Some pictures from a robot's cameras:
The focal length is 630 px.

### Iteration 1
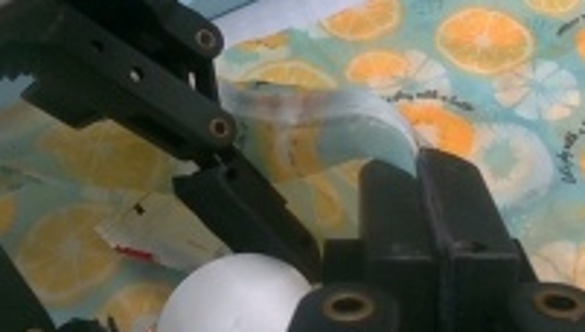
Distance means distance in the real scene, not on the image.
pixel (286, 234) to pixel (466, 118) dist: 159 mm

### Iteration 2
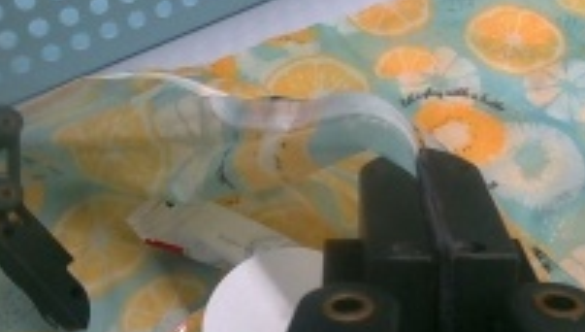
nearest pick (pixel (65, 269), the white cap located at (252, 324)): the white cap located at (252, 324)
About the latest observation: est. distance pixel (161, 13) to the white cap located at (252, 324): 226 mm
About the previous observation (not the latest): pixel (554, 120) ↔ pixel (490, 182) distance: 50 mm
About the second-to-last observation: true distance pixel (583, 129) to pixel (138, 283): 206 mm
